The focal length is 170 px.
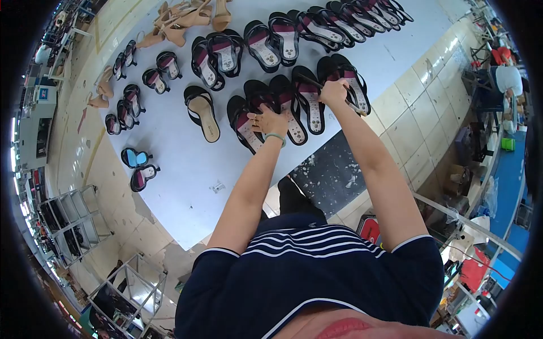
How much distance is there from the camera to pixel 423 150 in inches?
49.31

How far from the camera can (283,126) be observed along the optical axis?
18.86 inches

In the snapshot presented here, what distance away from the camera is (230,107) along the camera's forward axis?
1.881 feet

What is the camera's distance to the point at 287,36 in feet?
1.549

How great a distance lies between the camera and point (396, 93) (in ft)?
3.918

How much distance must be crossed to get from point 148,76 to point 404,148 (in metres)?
1.884

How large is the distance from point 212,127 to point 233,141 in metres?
0.101

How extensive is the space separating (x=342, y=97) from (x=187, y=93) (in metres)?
0.545

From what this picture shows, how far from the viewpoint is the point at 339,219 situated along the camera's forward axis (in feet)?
4.563

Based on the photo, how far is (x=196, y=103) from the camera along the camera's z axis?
58.3 cm

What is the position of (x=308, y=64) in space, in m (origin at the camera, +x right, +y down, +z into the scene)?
(0.123, -0.354, 0.557)

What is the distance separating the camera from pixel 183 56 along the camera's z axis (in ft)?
1.828

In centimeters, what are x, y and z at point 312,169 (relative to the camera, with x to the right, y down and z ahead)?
(14.9, 3.5, 67.2)

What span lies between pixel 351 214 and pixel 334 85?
1.260 meters

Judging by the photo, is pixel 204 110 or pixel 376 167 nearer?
pixel 376 167

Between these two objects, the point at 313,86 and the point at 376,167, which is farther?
the point at 313,86

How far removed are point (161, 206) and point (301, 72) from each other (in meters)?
0.814

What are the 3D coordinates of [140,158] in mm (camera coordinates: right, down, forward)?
(-559, -9, 567)

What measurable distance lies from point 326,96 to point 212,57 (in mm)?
383

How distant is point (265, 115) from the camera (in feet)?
1.636
